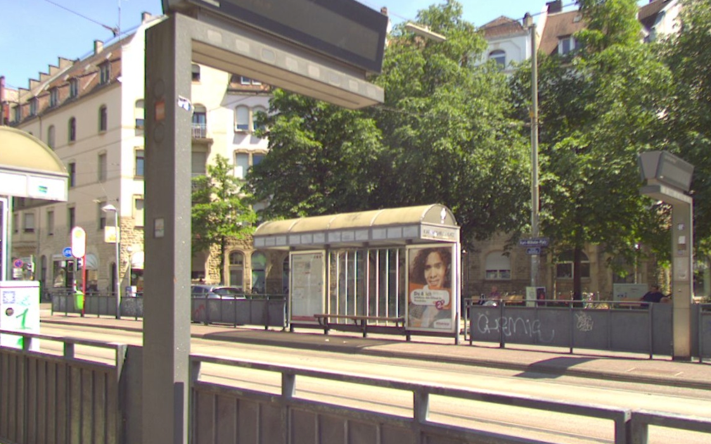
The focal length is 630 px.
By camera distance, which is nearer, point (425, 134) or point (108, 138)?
point (425, 134)

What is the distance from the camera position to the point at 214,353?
1326 centimetres

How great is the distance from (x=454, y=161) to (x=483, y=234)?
679 centimetres

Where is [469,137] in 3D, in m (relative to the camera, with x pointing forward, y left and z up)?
(23.93, -4.26, 3.05)

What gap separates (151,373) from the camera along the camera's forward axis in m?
10.3

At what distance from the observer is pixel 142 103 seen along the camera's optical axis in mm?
3332

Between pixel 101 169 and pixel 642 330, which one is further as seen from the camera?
pixel 101 169

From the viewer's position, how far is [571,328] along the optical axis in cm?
1170

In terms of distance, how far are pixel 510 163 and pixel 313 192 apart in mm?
9771

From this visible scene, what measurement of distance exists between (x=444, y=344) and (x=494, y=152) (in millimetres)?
11666

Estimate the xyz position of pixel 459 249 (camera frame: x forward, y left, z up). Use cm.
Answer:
(1347, -221, -58)

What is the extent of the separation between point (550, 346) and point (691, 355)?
2395 millimetres

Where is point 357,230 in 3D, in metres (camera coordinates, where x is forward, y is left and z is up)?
(13.53, -0.05, -0.19)

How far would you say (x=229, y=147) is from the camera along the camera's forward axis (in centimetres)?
4611

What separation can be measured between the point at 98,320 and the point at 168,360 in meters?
12.9

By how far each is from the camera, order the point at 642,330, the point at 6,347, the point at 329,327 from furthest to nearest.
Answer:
the point at 329,327 → the point at 642,330 → the point at 6,347

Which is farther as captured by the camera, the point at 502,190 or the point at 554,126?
the point at 554,126

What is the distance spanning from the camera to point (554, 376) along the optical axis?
974 centimetres

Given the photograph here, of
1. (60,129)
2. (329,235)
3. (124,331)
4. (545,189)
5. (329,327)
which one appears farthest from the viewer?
(60,129)

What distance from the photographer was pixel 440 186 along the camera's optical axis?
26.3m

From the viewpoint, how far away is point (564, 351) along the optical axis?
12163 millimetres

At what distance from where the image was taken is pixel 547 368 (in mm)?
9927

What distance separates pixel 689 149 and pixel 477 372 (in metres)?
10.7
